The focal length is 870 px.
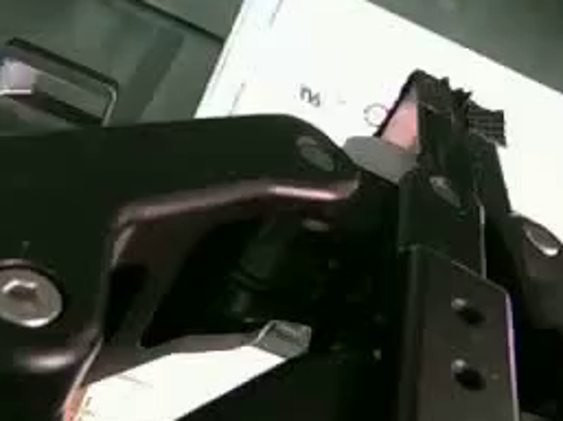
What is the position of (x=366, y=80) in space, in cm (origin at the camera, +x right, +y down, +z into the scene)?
(2.1, -3.2, 21.0)

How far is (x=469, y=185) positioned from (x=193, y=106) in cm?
21.4

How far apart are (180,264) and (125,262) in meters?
0.01

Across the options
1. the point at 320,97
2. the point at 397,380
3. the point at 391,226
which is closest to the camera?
the point at 397,380

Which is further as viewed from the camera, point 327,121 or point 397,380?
point 327,121

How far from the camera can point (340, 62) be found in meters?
0.21

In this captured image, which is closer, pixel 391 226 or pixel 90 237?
pixel 90 237

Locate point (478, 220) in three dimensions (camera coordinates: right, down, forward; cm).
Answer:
(2.7, 0.1, 11.7)

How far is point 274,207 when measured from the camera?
10.5 centimetres

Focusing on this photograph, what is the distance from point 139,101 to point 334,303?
213mm

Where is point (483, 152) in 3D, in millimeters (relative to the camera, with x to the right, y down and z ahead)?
(34, -10, 142)

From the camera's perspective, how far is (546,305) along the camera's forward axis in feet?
0.35

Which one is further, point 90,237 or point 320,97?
point 320,97

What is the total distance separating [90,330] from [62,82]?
162 millimetres

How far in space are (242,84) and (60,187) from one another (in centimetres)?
13.1

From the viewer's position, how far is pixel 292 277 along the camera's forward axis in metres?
0.11

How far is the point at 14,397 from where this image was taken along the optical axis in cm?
7.1

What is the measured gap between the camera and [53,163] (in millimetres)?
91

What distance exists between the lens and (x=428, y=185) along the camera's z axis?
0.12 m

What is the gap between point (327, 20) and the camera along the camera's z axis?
0.20 metres

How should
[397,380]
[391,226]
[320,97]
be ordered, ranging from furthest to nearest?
[320,97]
[391,226]
[397,380]

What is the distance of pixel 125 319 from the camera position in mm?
97

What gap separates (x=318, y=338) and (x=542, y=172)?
0.12m
